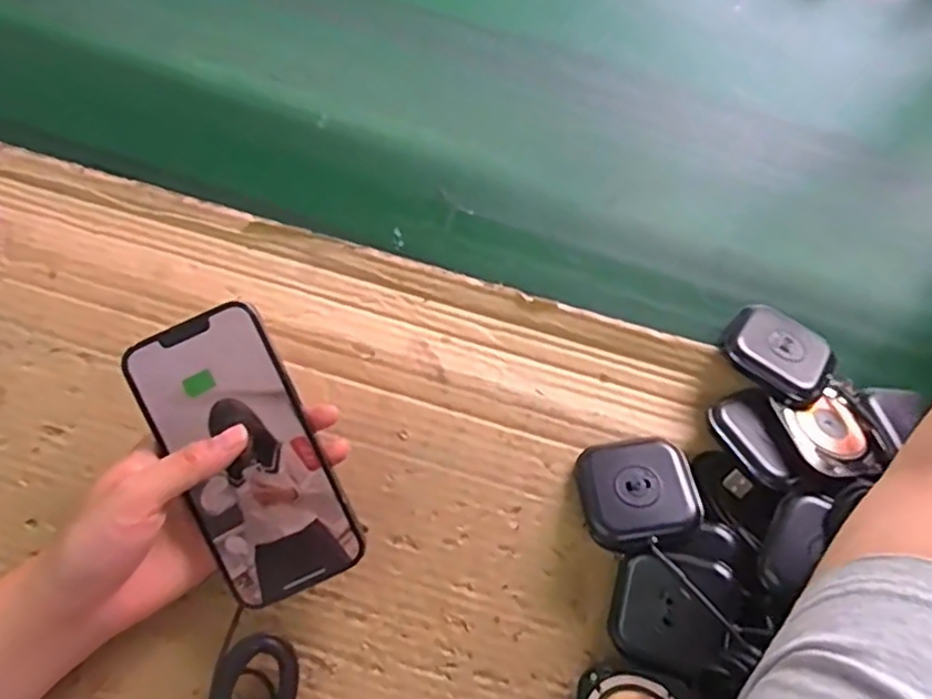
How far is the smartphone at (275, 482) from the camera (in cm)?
33.2
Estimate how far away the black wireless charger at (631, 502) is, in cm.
35.8
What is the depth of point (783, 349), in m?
0.38
